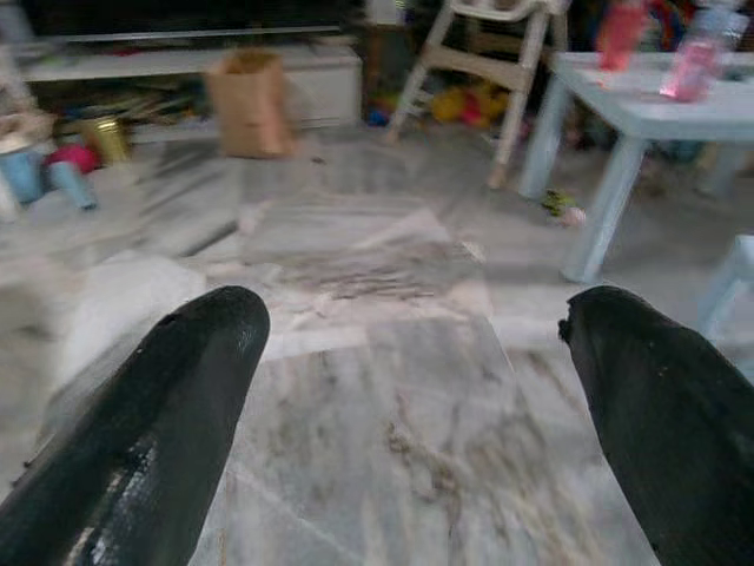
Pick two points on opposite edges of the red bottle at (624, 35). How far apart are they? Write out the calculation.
True span: about 9.6 cm
Edges: (602, 28), (638, 40)
Apparent span = sqrt((638 - 602)^2 + (40 - 28)^2) = 38 px
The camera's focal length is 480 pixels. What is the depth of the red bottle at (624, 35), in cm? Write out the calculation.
Depth = focal length * true span / apparent span = 480 * 9.6 / 38 = 121.3 cm
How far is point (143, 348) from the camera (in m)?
0.077
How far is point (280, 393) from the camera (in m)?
1.016
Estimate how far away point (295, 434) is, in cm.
94.5
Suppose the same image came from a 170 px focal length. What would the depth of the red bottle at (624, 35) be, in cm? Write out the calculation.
Depth = focal length * true span / apparent span = 170 * 9.6 / 38 = 42.9 cm
